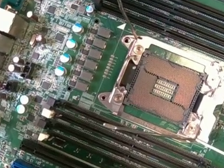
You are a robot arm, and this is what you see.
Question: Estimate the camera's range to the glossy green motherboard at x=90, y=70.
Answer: 20.9 cm

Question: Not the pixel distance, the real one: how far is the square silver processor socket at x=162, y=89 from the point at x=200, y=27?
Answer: 6.5 cm

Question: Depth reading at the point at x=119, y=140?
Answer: 20.3 cm

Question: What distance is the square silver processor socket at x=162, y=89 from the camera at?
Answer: 20.8 cm

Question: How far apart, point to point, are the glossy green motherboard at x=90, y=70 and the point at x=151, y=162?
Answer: 9.9 cm

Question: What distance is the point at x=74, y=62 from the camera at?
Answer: 21.0 cm

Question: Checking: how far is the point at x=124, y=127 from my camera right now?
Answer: 20.5 cm

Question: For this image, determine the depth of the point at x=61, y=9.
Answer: 21.1 cm

